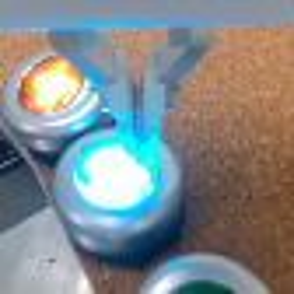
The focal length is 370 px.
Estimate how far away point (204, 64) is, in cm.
26.4
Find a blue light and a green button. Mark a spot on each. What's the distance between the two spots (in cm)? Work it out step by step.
Blue light: pixel (106, 176), depth ~ 16.7 cm
Green button: pixel (201, 285), depth ~ 15.0 cm
Offset across the image ~ 5.9 cm
Depth offset = 16.7 - 15.0 = 1.7 cm
Total distance = sqrt(offset across the image**2 + depth offset**2) = sqrt(5.9**2 + 1.7**2) = 6.1 cm
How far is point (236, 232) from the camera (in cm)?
20.0
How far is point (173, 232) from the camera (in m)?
0.198
